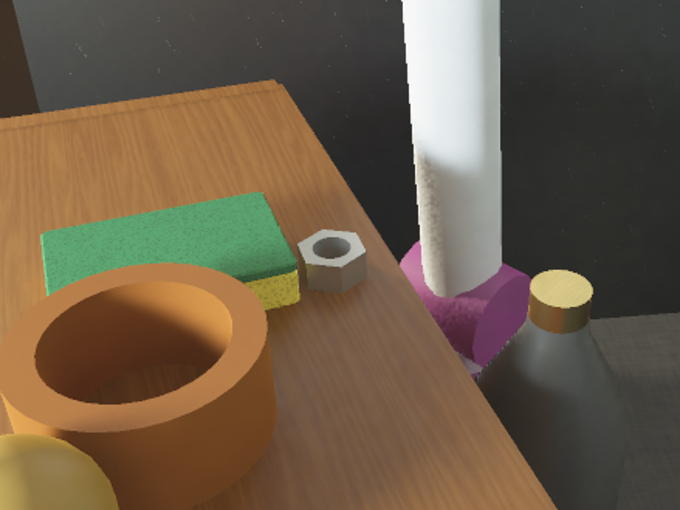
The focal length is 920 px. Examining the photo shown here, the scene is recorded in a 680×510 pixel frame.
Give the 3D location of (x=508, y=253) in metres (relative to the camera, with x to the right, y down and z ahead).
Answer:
(0.231, -0.002, 1.239)

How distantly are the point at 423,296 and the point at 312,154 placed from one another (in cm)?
20.2

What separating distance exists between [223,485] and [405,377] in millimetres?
97

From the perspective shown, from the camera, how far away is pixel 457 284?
28.74 inches

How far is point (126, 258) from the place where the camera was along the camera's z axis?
18.48 inches

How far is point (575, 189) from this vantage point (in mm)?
1185

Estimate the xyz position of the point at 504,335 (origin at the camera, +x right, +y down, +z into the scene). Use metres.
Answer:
(0.138, 0.068, 0.761)

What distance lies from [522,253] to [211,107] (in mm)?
675

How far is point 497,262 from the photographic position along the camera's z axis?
735 mm

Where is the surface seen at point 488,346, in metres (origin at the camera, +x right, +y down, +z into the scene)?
(0.123, 0.076, 0.749)

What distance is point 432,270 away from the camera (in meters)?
0.735

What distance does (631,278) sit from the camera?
127.5cm

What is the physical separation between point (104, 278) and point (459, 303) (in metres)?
0.374

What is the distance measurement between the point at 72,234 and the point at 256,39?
0.612 m

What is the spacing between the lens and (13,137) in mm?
639

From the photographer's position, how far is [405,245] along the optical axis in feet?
4.015

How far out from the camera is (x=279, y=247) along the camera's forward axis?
0.471 m
